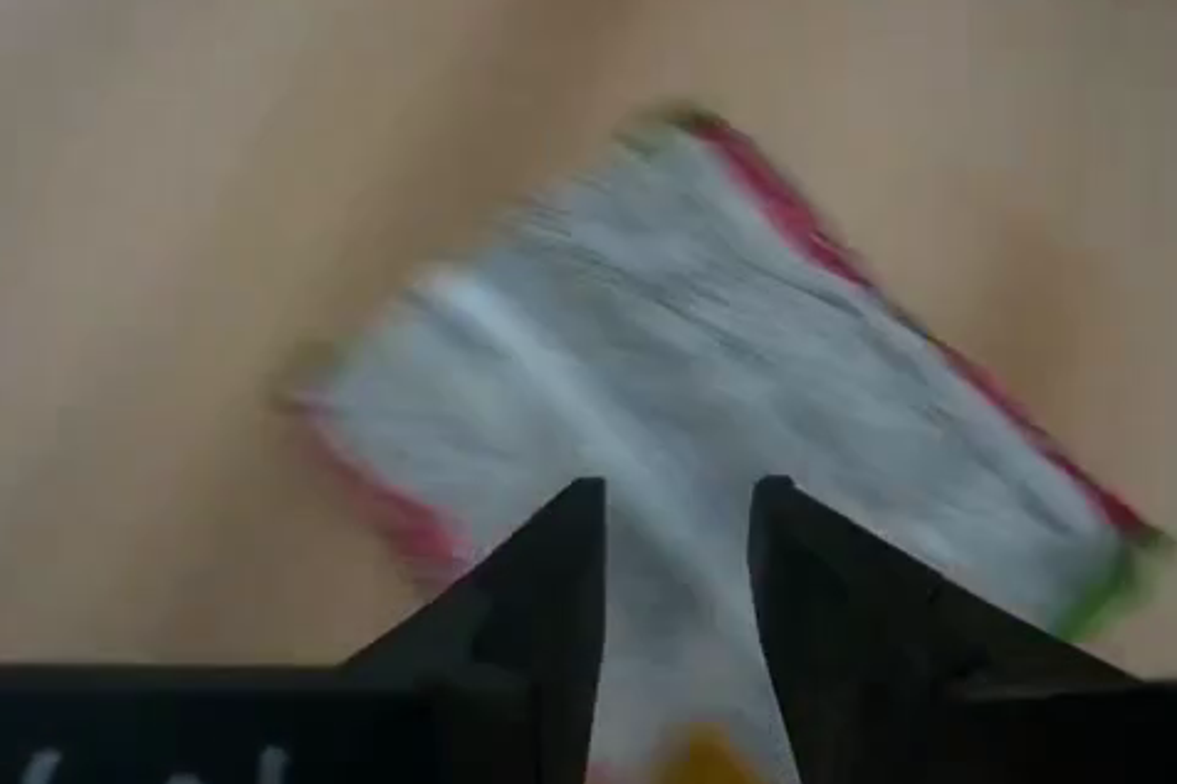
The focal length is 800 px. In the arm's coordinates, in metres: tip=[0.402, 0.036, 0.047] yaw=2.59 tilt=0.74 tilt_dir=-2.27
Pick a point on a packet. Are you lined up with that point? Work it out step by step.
Packet: pixel (723, 466)
Going straight down, the gripper lands at: (644, 566)
Gap right in the image ~ 0.015 m
Gap up in the image ~ 0.018 m
Image right, in the arm's axes = (cos(yaw), sin(yaw)) = (cos(2.59), sin(2.59)) = (-0.852, 0.524)
Image up, in the arm's axes = (-sin(yaw), cos(yaw)) = (-0.524, -0.852)
Move = gap right * image right + gap up * image up = 0.015 * (-0.852, 0.524) + 0.018 * (-0.524, -0.852) = (-0.022, -0.007) m
Target = tip + move = (0.402, 0.036) + (-0.022, -0.007) = (0.380, 0.029) m
Length of the move = sqrt((-0.022)**2 + (-0.007)**2) = 0.023 m
Lined up (within 0.02 m)? 0.023 >= 0.02, so no
